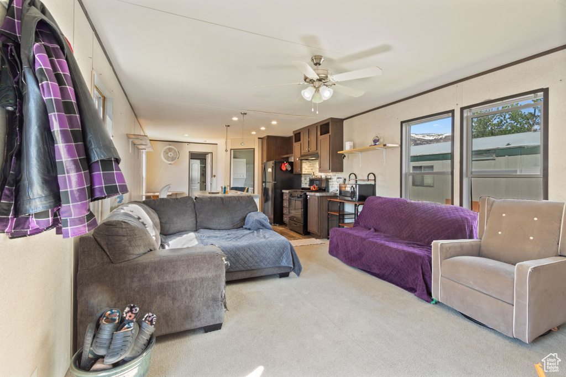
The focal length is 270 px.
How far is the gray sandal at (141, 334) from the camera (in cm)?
138.0
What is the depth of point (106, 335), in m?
1.252
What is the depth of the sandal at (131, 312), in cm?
138.7
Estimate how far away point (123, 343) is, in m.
1.247
